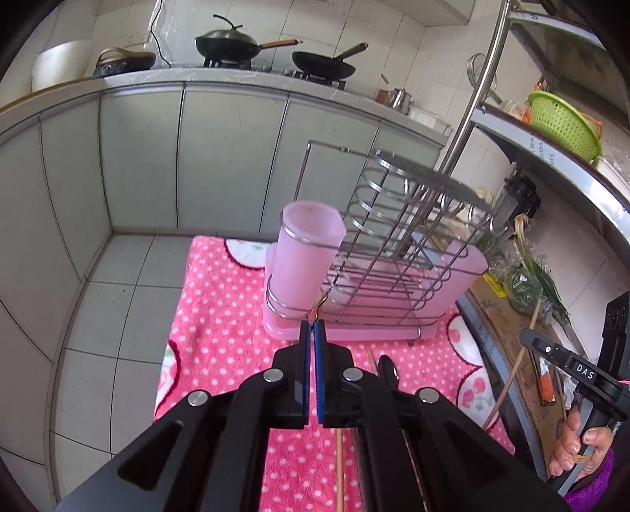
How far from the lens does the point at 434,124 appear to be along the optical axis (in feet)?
2.962

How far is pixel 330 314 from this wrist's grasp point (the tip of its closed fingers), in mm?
171

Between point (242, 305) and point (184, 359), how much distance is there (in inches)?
4.42

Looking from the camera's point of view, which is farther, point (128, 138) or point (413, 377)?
point (128, 138)

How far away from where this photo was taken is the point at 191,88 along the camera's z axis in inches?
23.86

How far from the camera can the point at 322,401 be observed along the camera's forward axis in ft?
0.222

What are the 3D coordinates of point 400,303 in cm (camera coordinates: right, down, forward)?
(13.6, 5.6, 35.9)

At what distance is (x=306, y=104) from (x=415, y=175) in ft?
2.634

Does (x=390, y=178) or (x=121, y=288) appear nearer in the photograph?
(x=121, y=288)

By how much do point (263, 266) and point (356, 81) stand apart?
55.10 inches

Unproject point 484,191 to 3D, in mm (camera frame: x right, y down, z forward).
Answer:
(481, -212, 535)

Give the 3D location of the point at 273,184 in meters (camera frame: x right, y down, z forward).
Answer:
(-0.169, -0.350, 0.976)

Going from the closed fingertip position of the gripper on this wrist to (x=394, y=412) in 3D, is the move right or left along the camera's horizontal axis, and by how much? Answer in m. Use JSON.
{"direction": "right", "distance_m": 0.023}

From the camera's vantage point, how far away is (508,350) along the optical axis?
1.163 feet

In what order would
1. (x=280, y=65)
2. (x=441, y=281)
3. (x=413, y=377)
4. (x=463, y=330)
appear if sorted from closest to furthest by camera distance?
1. (x=441, y=281)
2. (x=413, y=377)
3. (x=463, y=330)
4. (x=280, y=65)

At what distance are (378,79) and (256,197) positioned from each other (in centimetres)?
109.5

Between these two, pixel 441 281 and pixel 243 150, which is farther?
pixel 243 150

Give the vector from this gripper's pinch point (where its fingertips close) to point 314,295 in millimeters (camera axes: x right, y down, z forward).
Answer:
(2, -3, 141)

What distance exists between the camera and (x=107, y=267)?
0.788 metres

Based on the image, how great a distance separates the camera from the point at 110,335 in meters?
0.603

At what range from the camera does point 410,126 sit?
2.890 feet

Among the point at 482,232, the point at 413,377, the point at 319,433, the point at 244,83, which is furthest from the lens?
the point at 244,83

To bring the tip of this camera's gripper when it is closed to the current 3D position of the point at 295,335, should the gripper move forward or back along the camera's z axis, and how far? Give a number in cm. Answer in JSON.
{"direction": "forward", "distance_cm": 15.2}

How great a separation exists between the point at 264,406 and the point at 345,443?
0.230 m

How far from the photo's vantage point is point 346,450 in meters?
0.214

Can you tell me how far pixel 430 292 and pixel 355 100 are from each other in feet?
2.706

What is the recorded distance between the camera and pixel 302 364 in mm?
82
